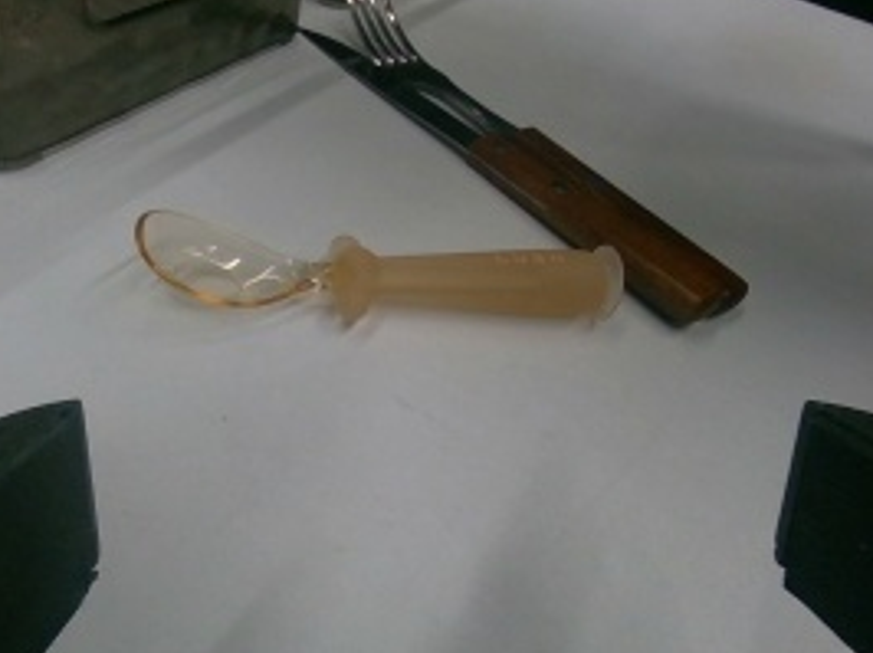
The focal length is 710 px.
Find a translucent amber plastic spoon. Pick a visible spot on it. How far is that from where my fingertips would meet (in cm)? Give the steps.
Where the fingertips would meet: pixel (435, 418), depth ≈ 11.2 cm
Translucent amber plastic spoon: pixel (533, 283), depth ≈ 19.2 cm
Ahead = object depth - fingertip depth = 19.2 - 11.2 = 8.0 cm
Right of the fingertips ≈ 3.4 cm
Down from the fingertips ≈ -3.2 cm
Distance = √(ahead² + right² + down²) = √(8.0² + 3.4² + (-3.2)²) = 9.3 cm
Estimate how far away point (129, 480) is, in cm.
14.3
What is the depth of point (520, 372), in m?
0.185
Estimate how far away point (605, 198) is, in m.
0.228
